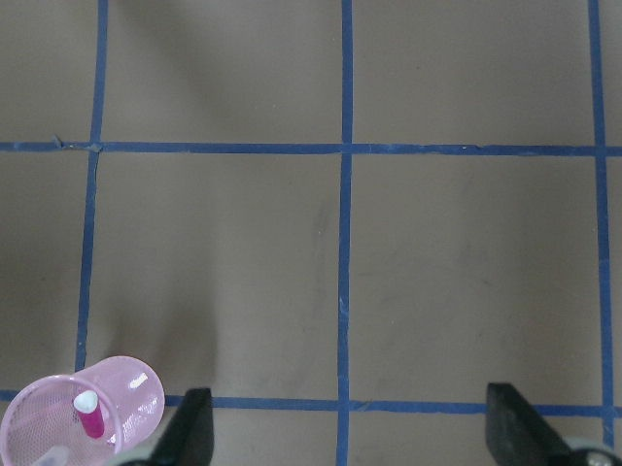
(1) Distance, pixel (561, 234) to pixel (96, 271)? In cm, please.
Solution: About 43.3 cm apart.
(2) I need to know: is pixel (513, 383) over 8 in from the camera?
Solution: Yes.
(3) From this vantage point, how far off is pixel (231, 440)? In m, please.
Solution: Somewhere near 0.410 m.
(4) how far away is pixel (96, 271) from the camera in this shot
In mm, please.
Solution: I'd say 426 mm.
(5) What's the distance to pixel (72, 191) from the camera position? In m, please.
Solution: Approximately 0.432 m.
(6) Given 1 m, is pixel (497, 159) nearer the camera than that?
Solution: Yes.
